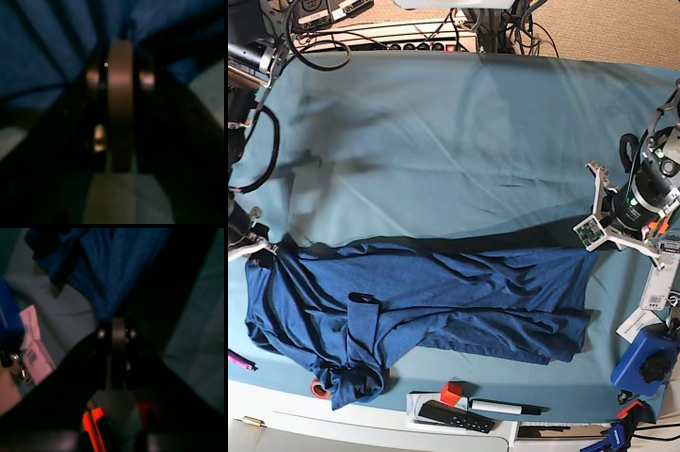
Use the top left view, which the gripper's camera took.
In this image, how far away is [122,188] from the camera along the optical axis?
0.497ft

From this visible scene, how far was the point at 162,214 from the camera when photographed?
0.142 metres

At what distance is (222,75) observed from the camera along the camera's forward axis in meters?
0.135

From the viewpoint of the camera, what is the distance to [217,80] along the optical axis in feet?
0.444

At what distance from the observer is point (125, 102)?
93mm

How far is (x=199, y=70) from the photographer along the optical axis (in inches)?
5.34
